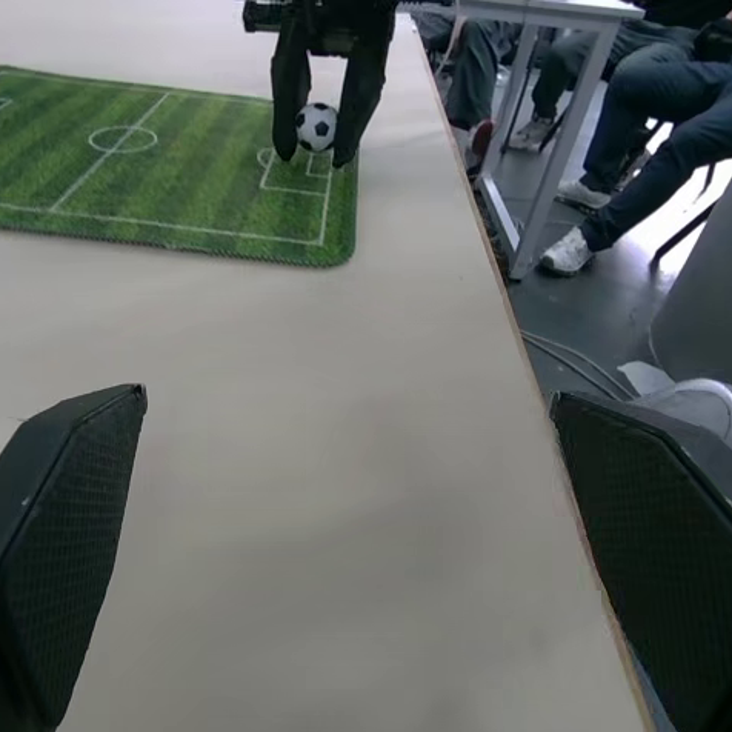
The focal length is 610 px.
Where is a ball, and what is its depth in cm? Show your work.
Location: (317, 119)
Opposite edges: (316, 103), (316, 151)
Apparent size = 151 - 103 = 48 px
Physical size ≈ 2.1 cm
Distance = focal length * physical size / apparent size = 610 * 2.1 / 48 = 26.7 cm
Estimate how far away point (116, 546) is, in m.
0.086
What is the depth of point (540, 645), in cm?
11.7
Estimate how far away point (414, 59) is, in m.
0.501
